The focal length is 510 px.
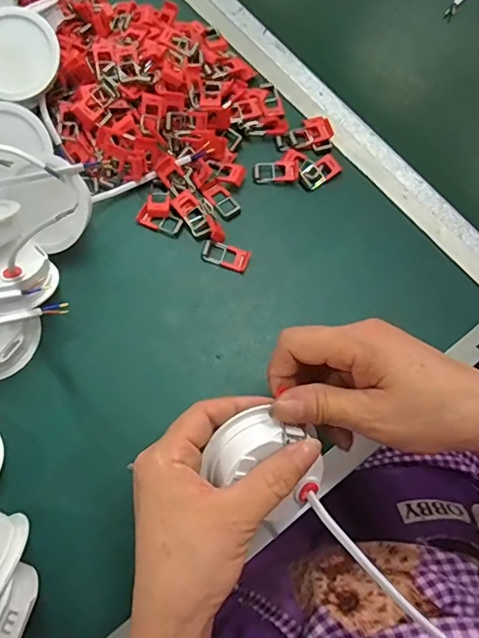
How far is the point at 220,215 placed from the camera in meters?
0.418

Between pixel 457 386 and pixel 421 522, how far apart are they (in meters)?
0.231

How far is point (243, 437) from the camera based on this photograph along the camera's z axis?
0.917ft

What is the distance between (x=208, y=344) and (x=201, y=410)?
0.363 feet

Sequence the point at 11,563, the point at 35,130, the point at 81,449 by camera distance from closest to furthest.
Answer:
the point at 11,563 → the point at 81,449 → the point at 35,130

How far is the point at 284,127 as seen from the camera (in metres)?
0.445

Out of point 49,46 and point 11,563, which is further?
point 49,46

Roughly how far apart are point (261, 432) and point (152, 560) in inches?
3.30

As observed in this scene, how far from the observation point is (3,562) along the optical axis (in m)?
0.276

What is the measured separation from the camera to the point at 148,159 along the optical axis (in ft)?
1.369

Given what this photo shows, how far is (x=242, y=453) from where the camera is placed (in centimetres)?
27.3

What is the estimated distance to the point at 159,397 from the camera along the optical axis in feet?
1.218

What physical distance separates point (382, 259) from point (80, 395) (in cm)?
26.1

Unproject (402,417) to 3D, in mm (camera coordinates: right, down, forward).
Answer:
(80, 49, 260)

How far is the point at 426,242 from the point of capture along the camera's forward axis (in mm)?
427

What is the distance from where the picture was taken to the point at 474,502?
45.5 centimetres

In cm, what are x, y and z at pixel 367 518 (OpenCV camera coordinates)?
(11.1, 17.4, 45.9)

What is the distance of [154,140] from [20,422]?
0.799 ft

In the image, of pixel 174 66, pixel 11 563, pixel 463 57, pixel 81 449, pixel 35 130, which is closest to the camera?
pixel 11 563

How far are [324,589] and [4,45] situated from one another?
47.7cm

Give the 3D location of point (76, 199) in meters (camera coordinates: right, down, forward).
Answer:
(-0.121, -0.088, 0.368)

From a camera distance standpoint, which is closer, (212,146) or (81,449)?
(81,449)

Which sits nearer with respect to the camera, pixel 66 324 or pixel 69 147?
pixel 66 324
